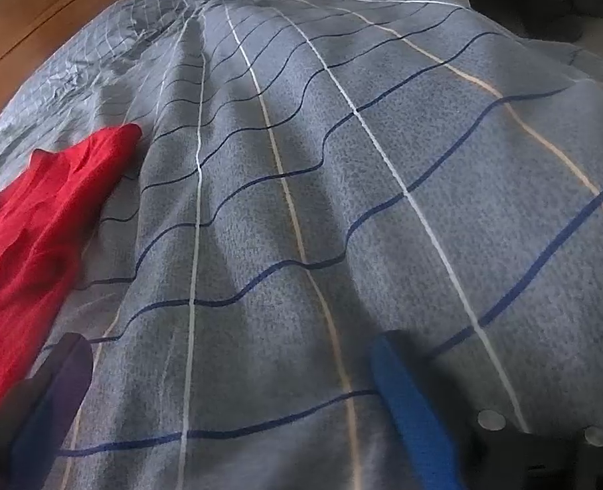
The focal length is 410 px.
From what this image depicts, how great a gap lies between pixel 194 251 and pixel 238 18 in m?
0.33

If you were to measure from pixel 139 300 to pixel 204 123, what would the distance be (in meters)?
0.15

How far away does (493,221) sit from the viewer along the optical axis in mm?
112

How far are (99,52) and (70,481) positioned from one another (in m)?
1.28

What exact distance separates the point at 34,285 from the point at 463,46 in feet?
0.86

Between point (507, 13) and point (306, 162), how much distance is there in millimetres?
1642

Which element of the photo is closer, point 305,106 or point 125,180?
point 305,106

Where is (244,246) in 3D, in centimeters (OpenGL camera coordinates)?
(-2.2, -0.1, -16.0)

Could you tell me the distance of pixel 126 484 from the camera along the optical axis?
0.10 metres

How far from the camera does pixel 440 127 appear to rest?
14.5 cm

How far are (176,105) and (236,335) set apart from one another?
0.753 feet

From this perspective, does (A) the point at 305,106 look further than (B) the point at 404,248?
Yes

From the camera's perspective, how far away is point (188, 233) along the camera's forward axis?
183 millimetres

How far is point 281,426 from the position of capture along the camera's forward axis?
10.6 centimetres

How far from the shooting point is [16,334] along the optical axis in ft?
0.56

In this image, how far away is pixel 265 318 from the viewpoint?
13.2cm

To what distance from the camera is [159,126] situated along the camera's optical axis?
28.4cm

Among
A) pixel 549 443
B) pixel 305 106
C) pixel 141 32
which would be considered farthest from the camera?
pixel 141 32

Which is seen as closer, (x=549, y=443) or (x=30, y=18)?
(x=549, y=443)

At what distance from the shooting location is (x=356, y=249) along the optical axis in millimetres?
137

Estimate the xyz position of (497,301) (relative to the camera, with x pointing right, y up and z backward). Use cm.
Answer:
(5.2, -1.5, -9.9)

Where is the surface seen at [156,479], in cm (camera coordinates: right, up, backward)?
(-4.0, -7.1, -10.3)

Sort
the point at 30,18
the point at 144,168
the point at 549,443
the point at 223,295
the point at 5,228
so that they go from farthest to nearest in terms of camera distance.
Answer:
the point at 30,18 → the point at 5,228 → the point at 144,168 → the point at 223,295 → the point at 549,443
